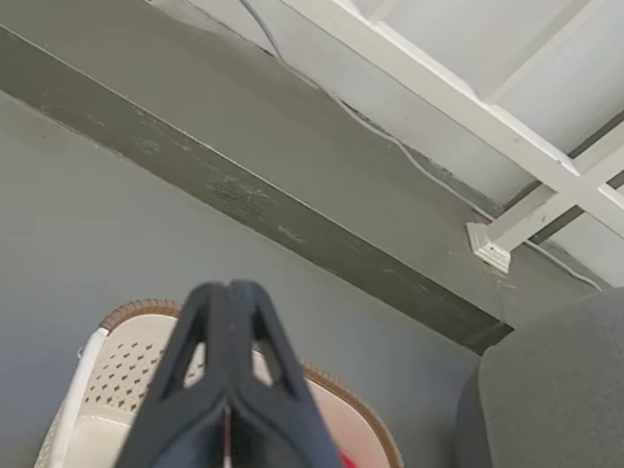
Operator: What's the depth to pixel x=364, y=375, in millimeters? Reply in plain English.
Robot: The distance from the camera to pixel x=364, y=375 is 824 mm.
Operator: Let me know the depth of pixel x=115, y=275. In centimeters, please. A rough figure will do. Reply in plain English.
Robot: Pixel x=115, y=275 is at a depth of 67 cm.
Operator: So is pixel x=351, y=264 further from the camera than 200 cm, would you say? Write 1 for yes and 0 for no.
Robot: 0
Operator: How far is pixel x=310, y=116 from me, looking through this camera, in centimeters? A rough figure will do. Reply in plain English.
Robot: Pixel x=310, y=116 appears at a camera distance of 102 cm.
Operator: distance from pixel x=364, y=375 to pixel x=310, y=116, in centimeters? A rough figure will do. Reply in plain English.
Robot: The distance from pixel x=364, y=375 to pixel x=310, y=116 is 41 cm.
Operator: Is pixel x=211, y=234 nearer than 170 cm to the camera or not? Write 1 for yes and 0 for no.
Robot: 1
